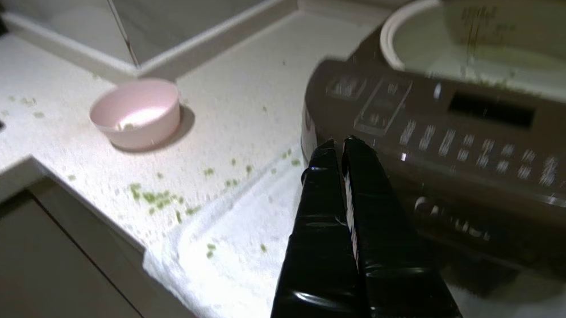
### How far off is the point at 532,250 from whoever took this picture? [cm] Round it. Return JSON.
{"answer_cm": 16}

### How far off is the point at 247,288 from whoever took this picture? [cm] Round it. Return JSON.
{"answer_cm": 34}

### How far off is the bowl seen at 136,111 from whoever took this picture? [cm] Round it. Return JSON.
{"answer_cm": 58}

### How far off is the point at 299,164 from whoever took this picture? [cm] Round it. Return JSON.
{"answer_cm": 45}

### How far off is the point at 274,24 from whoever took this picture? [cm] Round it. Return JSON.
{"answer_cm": 78}

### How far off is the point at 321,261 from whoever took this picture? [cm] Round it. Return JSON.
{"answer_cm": 8}

